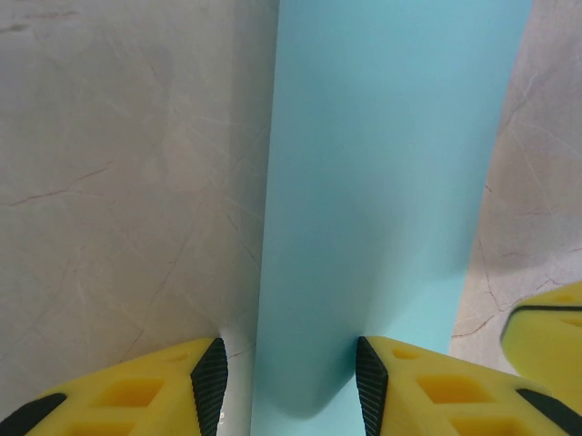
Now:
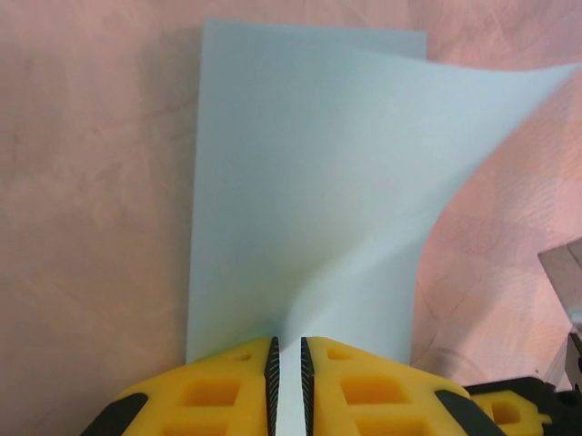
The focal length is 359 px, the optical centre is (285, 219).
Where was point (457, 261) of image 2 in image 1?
[531, 243]
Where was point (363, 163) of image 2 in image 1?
[444, 66]
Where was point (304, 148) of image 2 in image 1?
[386, 18]
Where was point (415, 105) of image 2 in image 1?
[513, 29]
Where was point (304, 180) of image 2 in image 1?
[380, 52]
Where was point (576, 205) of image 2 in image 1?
out of view
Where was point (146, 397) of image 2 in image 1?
on the gripper
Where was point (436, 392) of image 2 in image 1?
on the gripper
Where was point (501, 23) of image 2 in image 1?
out of view
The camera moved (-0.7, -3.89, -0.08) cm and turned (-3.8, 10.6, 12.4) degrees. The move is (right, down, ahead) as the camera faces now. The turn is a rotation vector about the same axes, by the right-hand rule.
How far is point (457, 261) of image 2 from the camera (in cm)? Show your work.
Match in image 1: (531, 243)
Lens distortion: small
Corrected for the turn = (531, 243) rotated by (3.8, -10.6, -12.4) degrees = (441, 177)
Shift in y = 177 - 261 = -84 px
Pixels from centre = 177 - 219 = -42 px
Depth = (focal length * move down - pixels from centre * move ahead) / shift = (359 * (-3.89) - (-42) * (-0.08)) / (-84) = (-1396.51 - 3.36) / (-84) = -1399.87 / (-84) = 16.7 cm
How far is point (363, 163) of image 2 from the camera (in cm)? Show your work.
Match in image 1: (444, 66)
Lens distortion: small
Corrected for the turn = (444, 66) rotated by (3.8, -10.6, -12.4) degrees = (337, 23)
Shift in y = 23 - 163 = -140 px
Pixels from centre = 23 - 219 = -196 px
Depth = (focal length * move down - pixels from centre * move ahead) / shift = (359 * (-3.89) - (-196) * (-0.08)) / (-140) = (-1396.51 - 15.68) / (-140) = -1412.19 / (-140) = 10.1 cm
